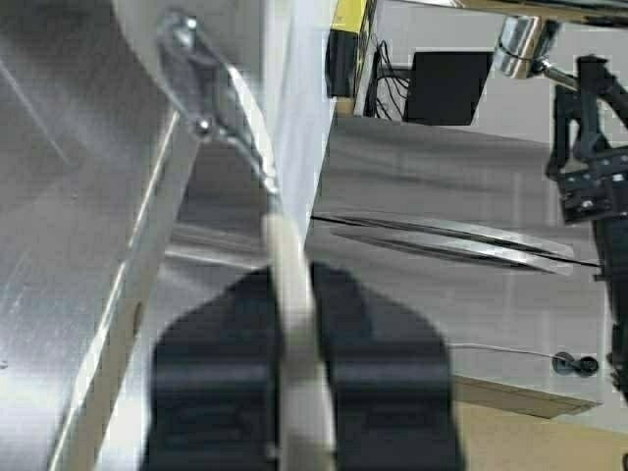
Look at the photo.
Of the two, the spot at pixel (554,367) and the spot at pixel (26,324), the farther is the spot at pixel (554,367).
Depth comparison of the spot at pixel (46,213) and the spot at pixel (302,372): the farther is the spot at pixel (46,213).
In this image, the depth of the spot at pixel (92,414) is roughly 33.0 cm.
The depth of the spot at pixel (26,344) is 32.4 cm.
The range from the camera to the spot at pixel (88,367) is 32.5 cm.
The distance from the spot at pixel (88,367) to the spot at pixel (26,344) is 3.3 cm.
